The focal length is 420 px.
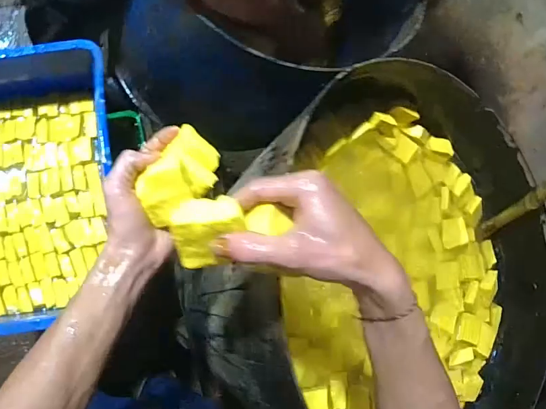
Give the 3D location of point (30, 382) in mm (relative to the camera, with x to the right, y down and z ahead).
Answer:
(-186, 147, 269)

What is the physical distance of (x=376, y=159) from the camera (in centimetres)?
65.1

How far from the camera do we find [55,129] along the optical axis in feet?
2.42

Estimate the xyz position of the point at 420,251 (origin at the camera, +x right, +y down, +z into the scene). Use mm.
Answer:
(248, 79, 662)

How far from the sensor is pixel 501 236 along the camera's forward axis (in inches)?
27.57

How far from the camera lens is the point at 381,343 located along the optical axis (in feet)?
1.02

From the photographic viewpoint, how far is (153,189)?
350 mm

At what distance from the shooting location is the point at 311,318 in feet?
1.78

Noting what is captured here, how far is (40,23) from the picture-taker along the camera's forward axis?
0.68 metres

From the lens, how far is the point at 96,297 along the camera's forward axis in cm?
32.8

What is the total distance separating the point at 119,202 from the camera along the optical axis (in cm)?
34.6
